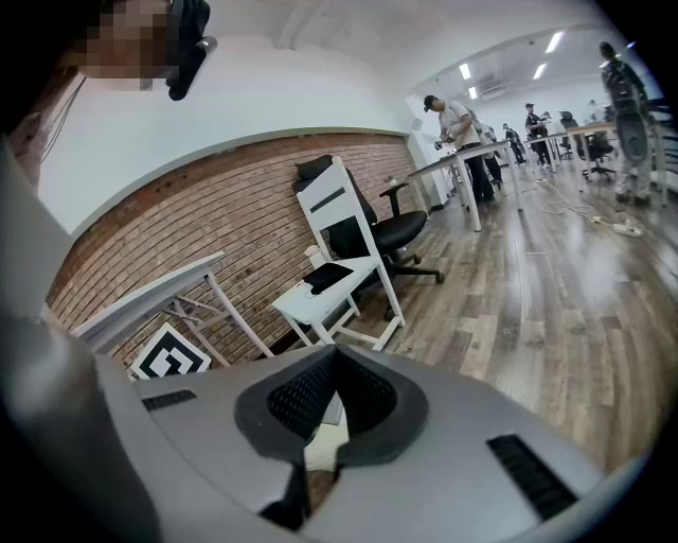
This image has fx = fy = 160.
### Determine whether the dark office chair seen at <396, 228> is positioned at a distance of less than 200 cm from the camera.
(A) No
(B) Yes
B

### Give me the range from the camera to the point at <270, 141>.
(A) 27.4 cm
(B) 186.7 cm
(C) 98.5 cm
(D) 51.9 cm
C

### I'd like to know the distance between the dark office chair seen at <396, 228> and the point at <219, 156>.
(A) 184.7 cm
(B) 82.9 cm
(C) 123.7 cm
(D) 55.5 cm
C

### Estimate the real-world distance between the point at <270, 295> and the point at <345, 143>.
(A) 109.7 cm
(B) 161.7 cm
B

### What depth would a depth sensor at the camera report for the point at <345, 143>?
(A) 141.1 cm
(B) 81.6 cm
A

### Which is closer to the camera if you compare the point at <364, 288> and the point at <270, 295>?
(A) the point at <364, 288>
(B) the point at <270, 295>
B

